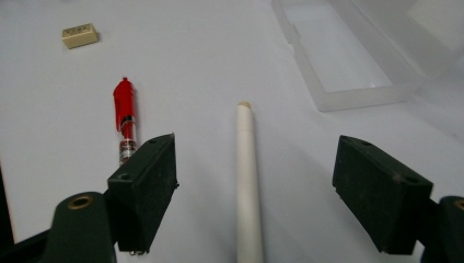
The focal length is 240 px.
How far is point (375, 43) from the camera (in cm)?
22.9
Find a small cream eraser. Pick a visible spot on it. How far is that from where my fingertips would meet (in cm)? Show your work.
Where the fingertips would meet: at (250, 145), depth ≈ 11.2 cm
Small cream eraser: at (79, 35), depth ≈ 25.4 cm
Ahead = object depth - fingertip depth = 25.4 - 11.2 = 14.2 cm
Right of the fingertips ≈ -17.3 cm
Down from the fingertips ≈ -11.0 cm
Total distance = √(ahead² + right² + down²) = √(14.2² + (-17.3)² + (-11.0)²) = 24.9 cm
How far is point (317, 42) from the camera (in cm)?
23.7
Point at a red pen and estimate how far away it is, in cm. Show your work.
Position in the image: (123, 93)
Edges: (116, 121), (135, 120)
Size in the image = √((135 - 116)² + (121 - 120)²) = 19 px
True size ≈ 1.4 cm
Depth = focal length × true size / size in the image = 240 × 1.4 / 19 = 17.7 cm
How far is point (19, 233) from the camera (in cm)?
13.9
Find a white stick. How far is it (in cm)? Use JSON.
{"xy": [248, 217], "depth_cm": 12.9}
